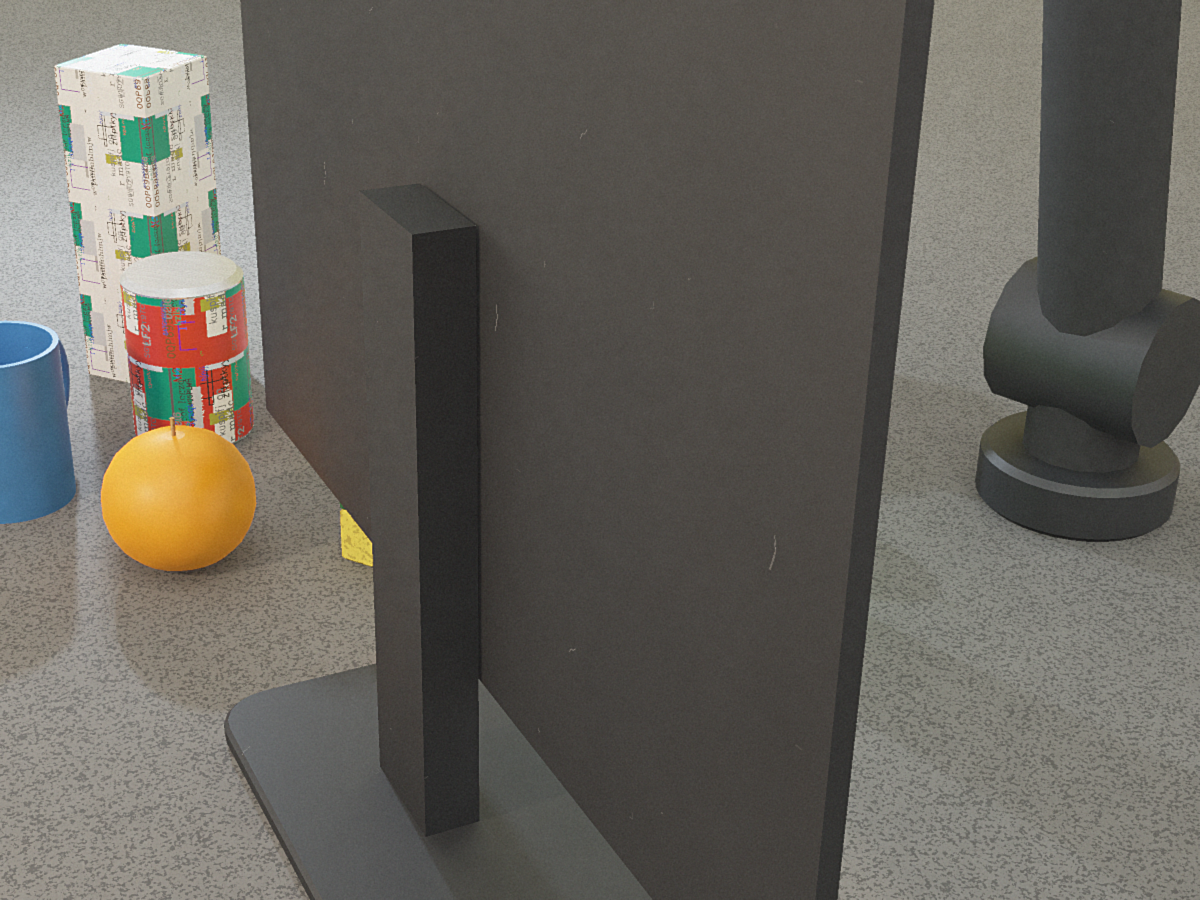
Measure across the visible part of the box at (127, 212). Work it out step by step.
True span ≈ 9.4 cm
Edge pixels: (71, 219), (216, 203)
Span in the image = √((216 - 71)² + (219 - 203)²) = 146 px
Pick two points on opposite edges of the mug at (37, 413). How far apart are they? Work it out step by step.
True span ≈ 11.2 cm
Edge pixels: (37, 517), (38, 324)
Span in the image = √((38 - 37)² + (517 - 324)²) = 193 px
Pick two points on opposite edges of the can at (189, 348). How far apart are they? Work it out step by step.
True span ≈ 7.2 cm
Edge pixels: (127, 353), (248, 345)
Span in the image = √((248 - 127)² + (353 - 345)²) = 121 px
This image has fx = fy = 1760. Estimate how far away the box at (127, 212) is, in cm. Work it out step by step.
Depth = focal length · true span / span in the image = 1760 · 9.4 / 146 = 113.3 cm
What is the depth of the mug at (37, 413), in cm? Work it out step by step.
Depth = focal length · true span / span in the image = 1760 · 11.2 / 193 = 102.1 cm
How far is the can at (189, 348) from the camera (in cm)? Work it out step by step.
Depth = focal length · true span / span in the image = 1760 · 7.2 / 121 = 104.7 cm
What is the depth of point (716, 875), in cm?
56.3
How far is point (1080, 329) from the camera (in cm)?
98.5
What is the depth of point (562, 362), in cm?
59.9
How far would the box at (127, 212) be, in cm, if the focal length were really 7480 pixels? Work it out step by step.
Depth = focal length · true span / span in the image = 7480 · 9.4 / 146 = 481.6 cm
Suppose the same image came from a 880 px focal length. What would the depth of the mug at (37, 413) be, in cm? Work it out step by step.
Depth = focal length · true span / span in the image = 880 · 11.2 / 193 = 51.1 cm
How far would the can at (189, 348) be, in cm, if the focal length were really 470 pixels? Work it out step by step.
Depth = focal length · true span / span in the image = 470 · 7.2 / 121 = 28.0 cm
